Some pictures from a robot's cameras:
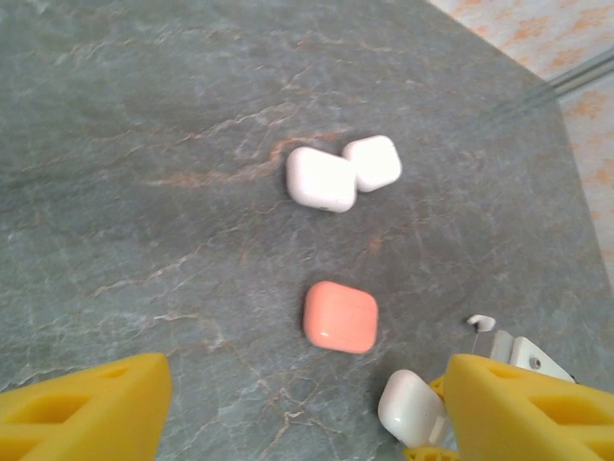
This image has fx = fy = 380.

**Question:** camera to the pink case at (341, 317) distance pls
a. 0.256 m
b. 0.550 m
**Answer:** a. 0.256 m

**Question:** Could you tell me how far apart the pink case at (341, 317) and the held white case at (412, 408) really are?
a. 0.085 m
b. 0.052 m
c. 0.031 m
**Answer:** a. 0.085 m

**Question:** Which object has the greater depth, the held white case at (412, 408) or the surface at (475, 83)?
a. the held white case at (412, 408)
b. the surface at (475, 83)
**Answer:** b. the surface at (475, 83)

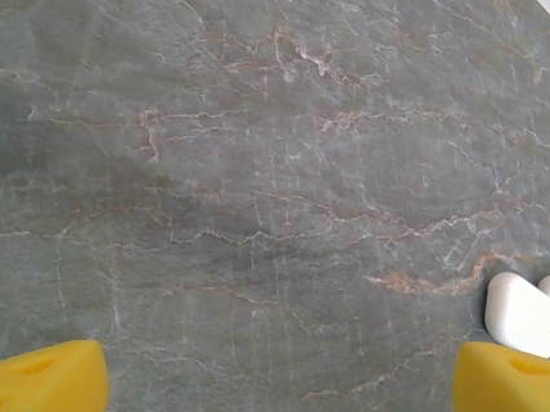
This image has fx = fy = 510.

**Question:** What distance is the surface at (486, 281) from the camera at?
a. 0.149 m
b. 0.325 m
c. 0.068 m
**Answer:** b. 0.325 m

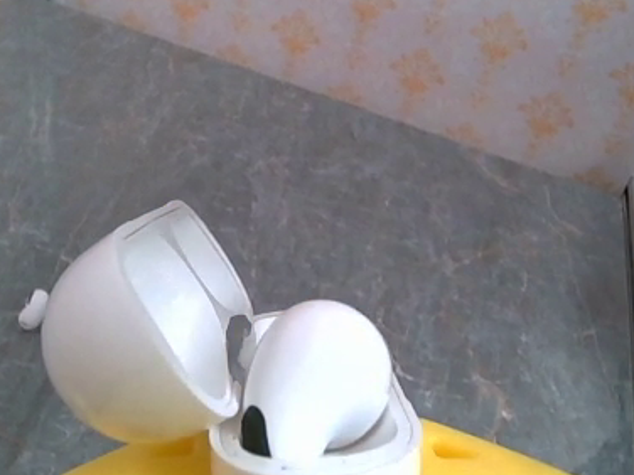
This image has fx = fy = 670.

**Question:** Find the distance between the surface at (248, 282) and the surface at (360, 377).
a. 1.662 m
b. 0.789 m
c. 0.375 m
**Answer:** c. 0.375 m

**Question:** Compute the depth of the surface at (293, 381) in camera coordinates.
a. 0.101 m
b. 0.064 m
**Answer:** b. 0.064 m

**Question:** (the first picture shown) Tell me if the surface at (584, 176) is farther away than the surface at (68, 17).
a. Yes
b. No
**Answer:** a. Yes

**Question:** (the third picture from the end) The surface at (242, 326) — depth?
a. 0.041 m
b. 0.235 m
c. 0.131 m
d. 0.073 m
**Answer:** b. 0.235 m

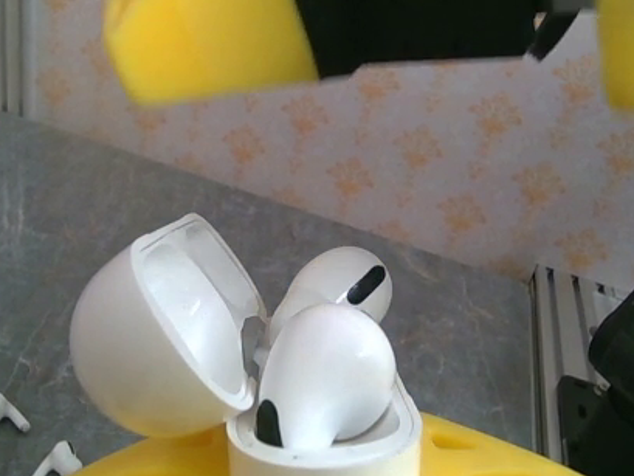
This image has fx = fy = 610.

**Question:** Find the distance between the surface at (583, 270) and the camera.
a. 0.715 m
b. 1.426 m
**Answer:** a. 0.715 m

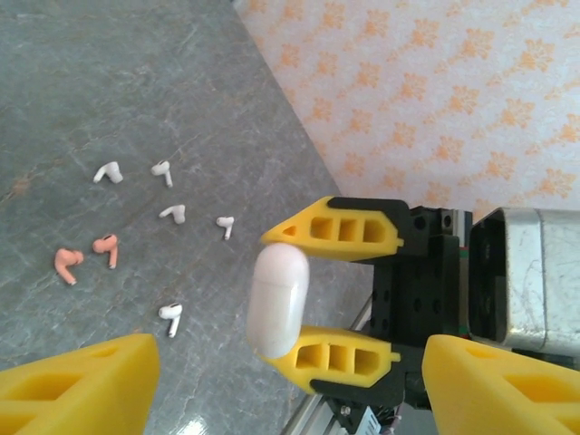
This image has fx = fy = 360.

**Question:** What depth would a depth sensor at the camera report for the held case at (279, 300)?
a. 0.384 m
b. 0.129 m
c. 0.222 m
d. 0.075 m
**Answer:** b. 0.129 m

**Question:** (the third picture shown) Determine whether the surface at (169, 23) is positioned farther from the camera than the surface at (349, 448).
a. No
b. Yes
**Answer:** b. Yes

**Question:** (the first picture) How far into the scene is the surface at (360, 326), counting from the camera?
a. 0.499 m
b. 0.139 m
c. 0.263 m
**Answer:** c. 0.263 m

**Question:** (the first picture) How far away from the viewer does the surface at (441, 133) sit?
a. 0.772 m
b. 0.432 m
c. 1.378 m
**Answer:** b. 0.432 m

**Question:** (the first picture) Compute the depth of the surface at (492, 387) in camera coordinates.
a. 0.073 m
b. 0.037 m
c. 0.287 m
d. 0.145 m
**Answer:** a. 0.073 m

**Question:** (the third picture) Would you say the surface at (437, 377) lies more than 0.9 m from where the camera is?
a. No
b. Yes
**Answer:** a. No

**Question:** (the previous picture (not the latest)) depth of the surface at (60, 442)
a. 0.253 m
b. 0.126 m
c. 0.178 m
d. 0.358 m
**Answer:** d. 0.358 m

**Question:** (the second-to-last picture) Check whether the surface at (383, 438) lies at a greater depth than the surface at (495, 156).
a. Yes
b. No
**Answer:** b. No

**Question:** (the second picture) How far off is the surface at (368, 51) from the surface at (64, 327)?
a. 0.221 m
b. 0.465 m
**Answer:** a. 0.221 m

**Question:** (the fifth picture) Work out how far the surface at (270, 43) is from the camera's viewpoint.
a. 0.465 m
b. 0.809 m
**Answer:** b. 0.809 m

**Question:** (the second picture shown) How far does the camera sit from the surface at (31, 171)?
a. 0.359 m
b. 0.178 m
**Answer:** b. 0.178 m

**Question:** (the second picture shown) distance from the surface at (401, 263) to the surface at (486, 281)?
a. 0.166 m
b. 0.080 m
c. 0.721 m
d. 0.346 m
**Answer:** b. 0.080 m

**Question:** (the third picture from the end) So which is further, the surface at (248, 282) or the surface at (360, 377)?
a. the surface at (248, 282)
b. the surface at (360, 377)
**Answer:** a. the surface at (248, 282)

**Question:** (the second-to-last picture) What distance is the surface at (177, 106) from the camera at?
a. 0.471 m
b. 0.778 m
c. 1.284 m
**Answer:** b. 0.778 m

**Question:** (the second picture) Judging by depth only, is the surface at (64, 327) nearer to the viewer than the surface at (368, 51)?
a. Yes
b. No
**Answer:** a. Yes

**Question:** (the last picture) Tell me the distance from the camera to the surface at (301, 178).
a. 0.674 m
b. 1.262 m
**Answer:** a. 0.674 m

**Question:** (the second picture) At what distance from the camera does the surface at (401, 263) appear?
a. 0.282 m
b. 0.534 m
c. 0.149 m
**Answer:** a. 0.282 m

